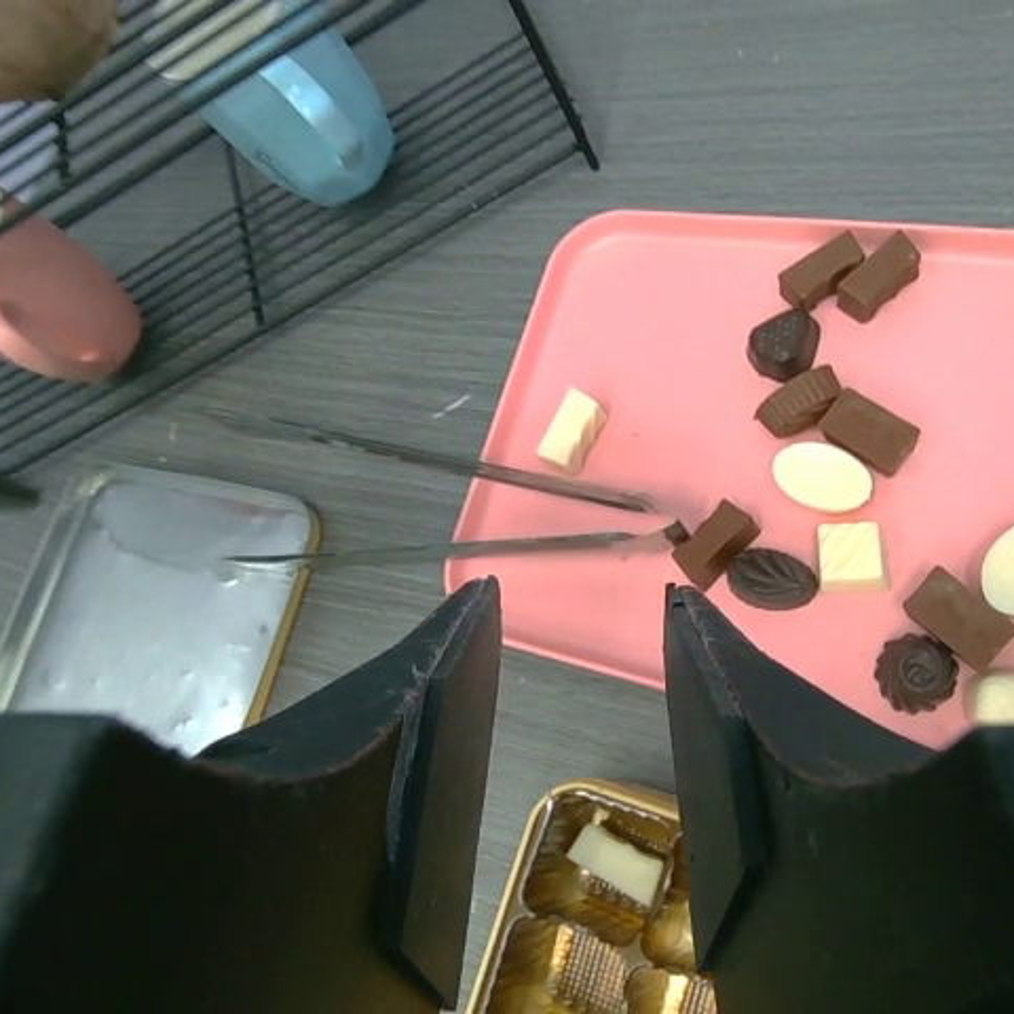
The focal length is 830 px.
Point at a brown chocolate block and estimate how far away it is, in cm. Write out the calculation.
Pixel: (943, 607)
Edge pixels: (942, 641), (977, 596)
Span in pixels = √((977 − 942)² + (641 − 596)²) = 57 px
Physical span ≈ 2.1 cm
Distance from the camera = focal length × physical span ÷ span in pixels = 830 × 2.1 ÷ 57 = 30.6 cm
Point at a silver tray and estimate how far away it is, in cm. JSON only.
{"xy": [132, 624], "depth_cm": 44.7}
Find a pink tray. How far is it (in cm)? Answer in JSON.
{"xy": [647, 305], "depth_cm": 39.9}
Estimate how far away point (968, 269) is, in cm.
35.2
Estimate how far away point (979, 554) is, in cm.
31.6
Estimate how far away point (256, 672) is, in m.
0.41
